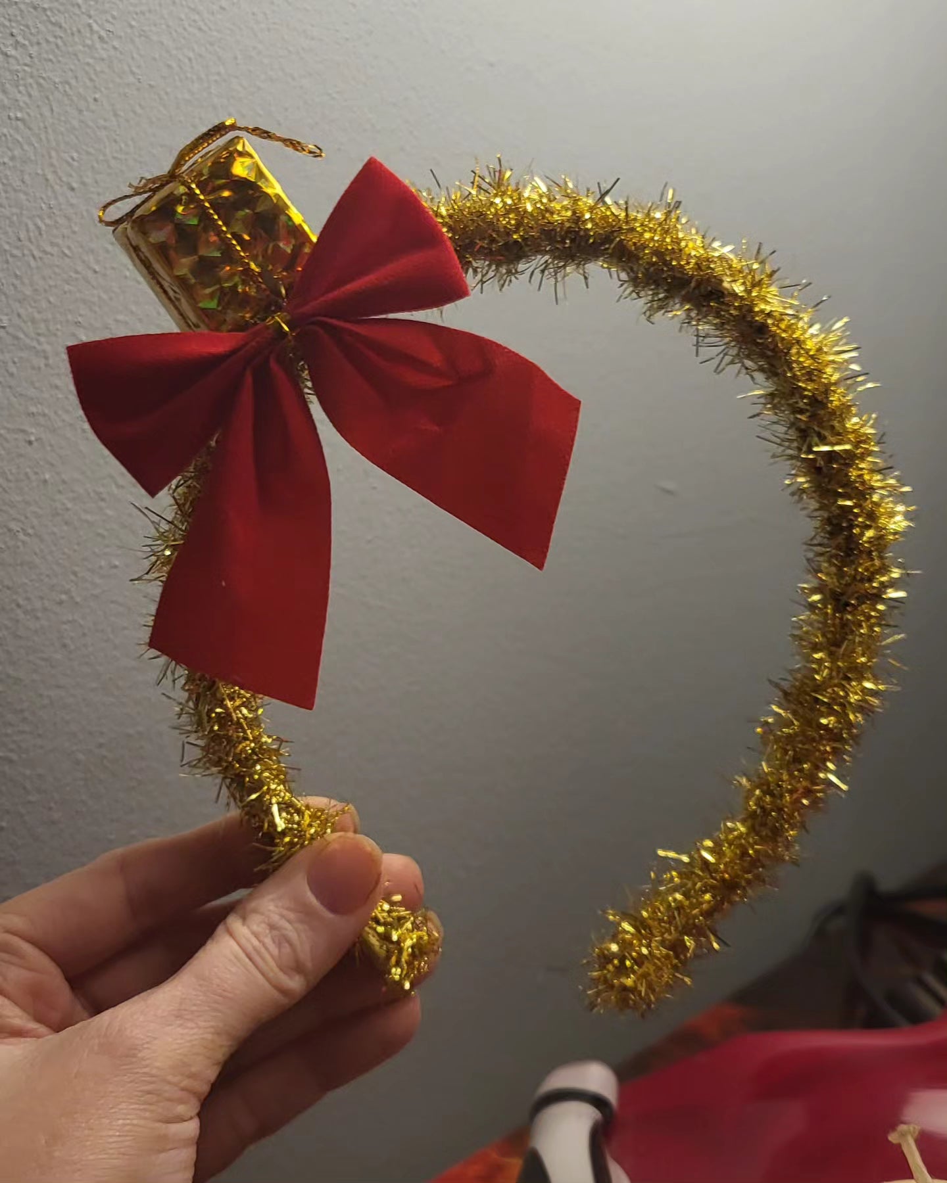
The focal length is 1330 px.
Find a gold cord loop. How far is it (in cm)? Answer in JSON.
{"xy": [189, 156], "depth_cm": 25.1}
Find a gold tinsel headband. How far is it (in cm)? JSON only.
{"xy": [792, 430], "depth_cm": 28.0}
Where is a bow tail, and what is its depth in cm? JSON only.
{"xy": [254, 550], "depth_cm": 25.3}
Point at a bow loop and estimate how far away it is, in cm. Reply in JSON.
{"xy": [377, 254], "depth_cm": 25.2}
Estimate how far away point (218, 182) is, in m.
0.249
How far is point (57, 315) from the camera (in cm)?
33.7
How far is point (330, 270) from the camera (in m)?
0.253
